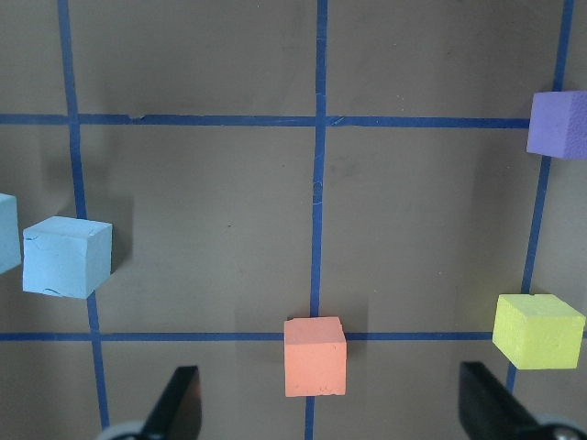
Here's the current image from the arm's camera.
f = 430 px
proximity winner the spot at pixel 257,421 vs the spot at pixel 396,134: the spot at pixel 396,134
excess range of the spot at pixel 263,419 relative to the spot at pixel 517,346: 7 centimetres
spatial distance the spot at pixel 517,346 to the spot at pixel 263,419: 30 centimetres
the spot at pixel 174,347 z distance from camera: 49 centimetres
measured depth of the spot at pixel 361,188: 45 centimetres
depth reading for the spot at pixel 123,426: 51 centimetres
distance from the spot at pixel 123,426 to the spot at pixel 361,188: 40 centimetres
